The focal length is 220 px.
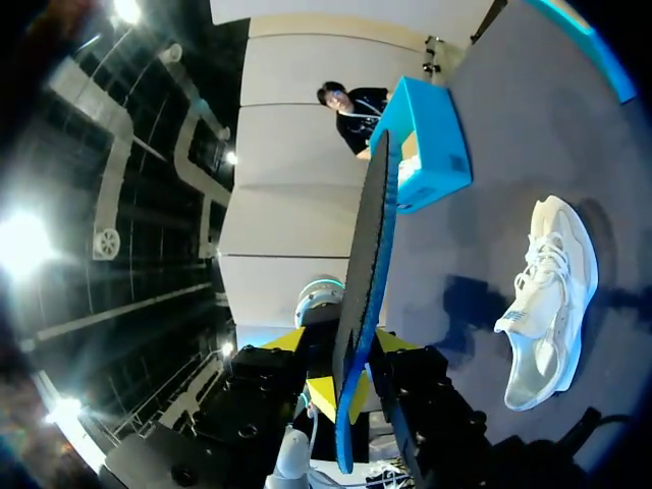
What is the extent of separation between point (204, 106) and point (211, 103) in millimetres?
203

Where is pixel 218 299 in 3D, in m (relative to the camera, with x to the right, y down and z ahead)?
(-3.680, 1.470, 5.658)

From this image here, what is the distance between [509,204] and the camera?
29.8 cm

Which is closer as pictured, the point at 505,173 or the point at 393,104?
the point at 505,173

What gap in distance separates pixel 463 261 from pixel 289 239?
1.424 m

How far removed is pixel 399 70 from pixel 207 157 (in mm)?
4954

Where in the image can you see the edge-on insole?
(365,266)

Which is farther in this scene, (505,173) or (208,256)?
(208,256)

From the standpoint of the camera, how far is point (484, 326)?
1.158ft

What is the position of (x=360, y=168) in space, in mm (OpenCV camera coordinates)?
(189, -767, 1903)

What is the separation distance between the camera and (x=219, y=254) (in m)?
1.562

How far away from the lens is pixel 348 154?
1.846m

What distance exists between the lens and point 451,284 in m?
0.490

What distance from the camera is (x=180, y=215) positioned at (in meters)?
3.960

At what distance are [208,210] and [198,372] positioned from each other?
4.668 m

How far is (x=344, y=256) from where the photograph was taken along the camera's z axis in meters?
1.689

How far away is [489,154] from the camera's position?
0.333 meters

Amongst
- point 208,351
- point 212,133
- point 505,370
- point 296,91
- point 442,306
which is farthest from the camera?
point 208,351
